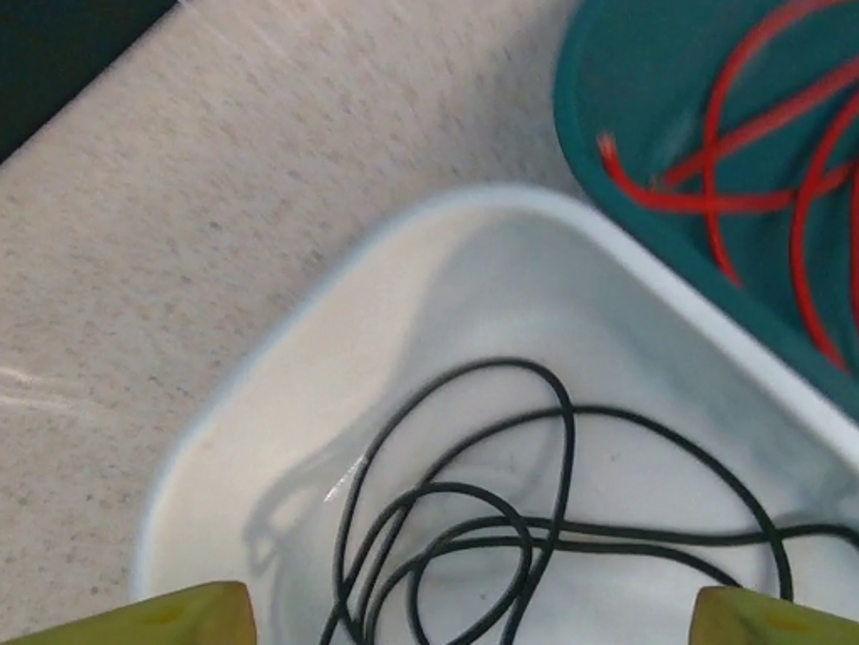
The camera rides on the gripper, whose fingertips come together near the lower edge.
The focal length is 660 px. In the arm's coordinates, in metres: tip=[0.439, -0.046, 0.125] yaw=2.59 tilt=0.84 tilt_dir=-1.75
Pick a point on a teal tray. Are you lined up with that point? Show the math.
Teal tray: pixel (598, 81)
Going straight down, the gripper lands at: (613, 600)
Gap right in the image ≈ 0.015 m (as if seen from straight overhead; perspective puts the point's pixel left of the landing spot)
Gap up in the image ≈ 0.128 m
Image right, in the arm's axes = (cos(yaw), sin(yaw)) = (cos(2.59), sin(2.59)) = (-0.852, 0.524)
Image up, in the arm's axes = (-sin(yaw), cos(yaw)) = (-0.524, -0.852)
Move = gap right · image right + gap up · image up = 0.015 · (-0.852, 0.524) + 0.128 · (-0.524, -0.852) = (-0.080, -0.101) m
Goal = tip + move = (0.439, -0.046) + (-0.080, -0.101) = (0.359, -0.147) m
Length of the move = √((-0.080)² + (-0.101)²) = 0.129 m
Lined up (within 0.02 m)? 0.129 ≥ 0.02, so no
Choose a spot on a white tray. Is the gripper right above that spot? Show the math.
White tray: pixel (311, 367)
Going straight down, the gripper lands at: (613, 600)
Gap right in the image ≈ -0.073 m
Gap up in the image ≈ 0.064 m
Image right, in the arm's axes = (cos(yaw), sin(yaw)) = (cos(2.59), sin(2.59)) = (-0.852, 0.524)
Image up, in the arm's axes = (-sin(yaw), cos(yaw)) = (-0.524, -0.852)
Move = gap right · image right + gap up · image up = -0.073 · (-0.852, 0.524) + 0.064 · (-0.524, -0.852) = (0.029, -0.093) m
Goal = tip + move = (0.439, -0.046) + (0.029, -0.093) = (0.468, -0.139) m
Length of the move = √(0.029² + (-0.093)²) = 0.097 m
Lined up (within 0.02 m)? 0.097 ≥ 0.02, so no
